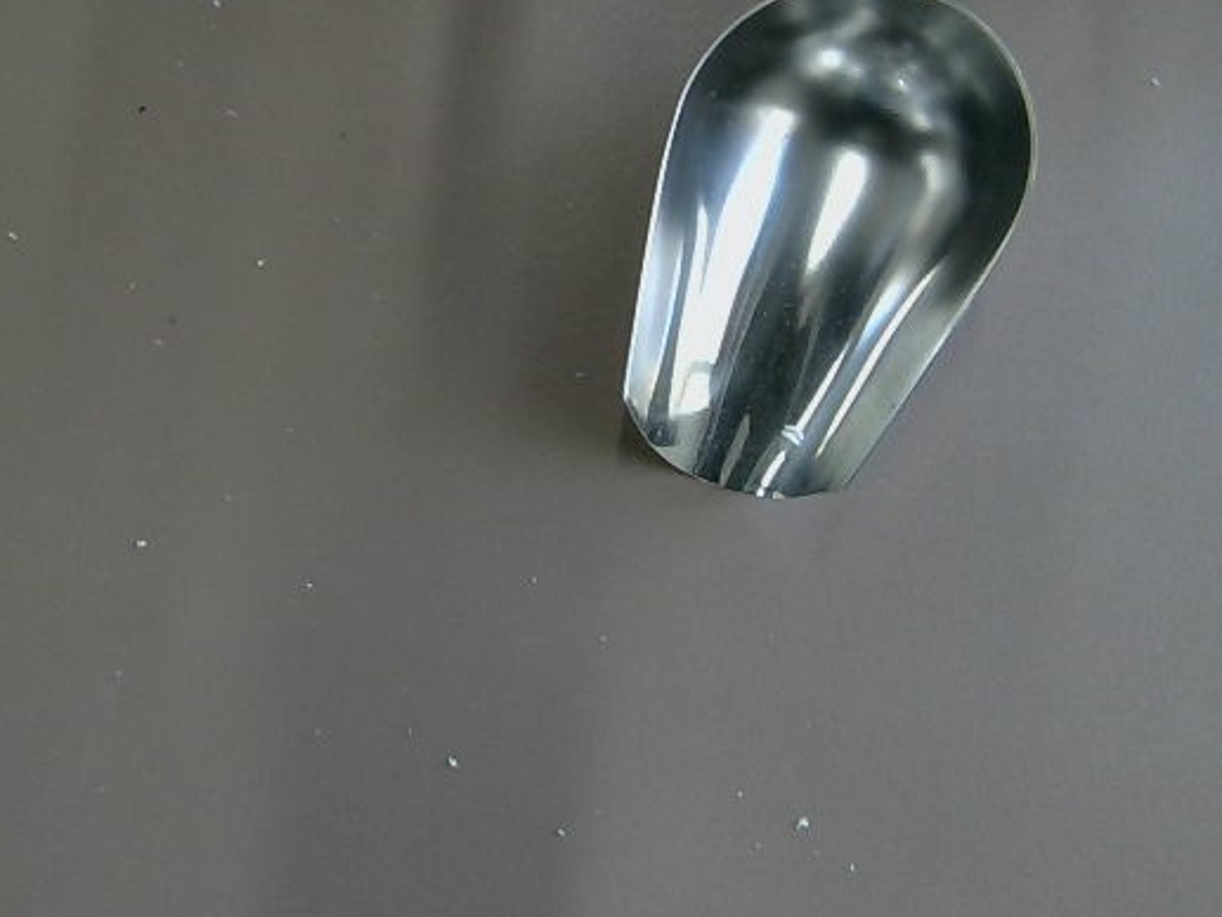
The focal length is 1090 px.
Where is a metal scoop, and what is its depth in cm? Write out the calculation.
Position in the image: (842, 183)
Endpoints: (698, 68), (1025, 192)
Apparent span = √((1025 - 698)² + (192 - 68)²) = 350 px
Real span ≈ 9.4 cm
Distance = focal length × real span / apparent span = 1090 × 9.4 / 350 = 29.3 cm
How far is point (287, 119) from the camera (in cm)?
35.9
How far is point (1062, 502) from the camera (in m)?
0.318
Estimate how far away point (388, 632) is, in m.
0.331
